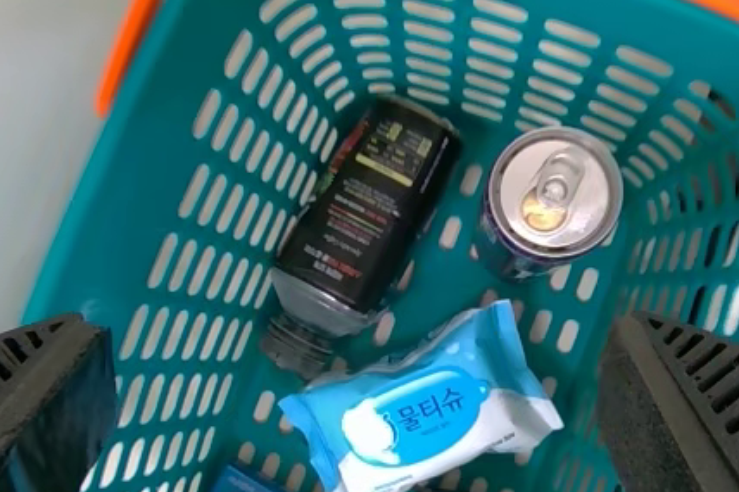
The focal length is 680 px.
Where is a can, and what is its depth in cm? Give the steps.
Position in the image: (551, 201)
Edge pixels: (483, 194), (618, 216)
Span in pixels = sqrt((618 - 483)**2 + (216 - 194)**2) = 137 px
Physical span ~ 5.6 cm
Distance from the camera = focal length * physical span / span in pixels = 680 * 5.6 / 137 = 27.8 cm
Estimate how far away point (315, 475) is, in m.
0.427
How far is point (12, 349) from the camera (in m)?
0.101
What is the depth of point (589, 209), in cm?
27.9
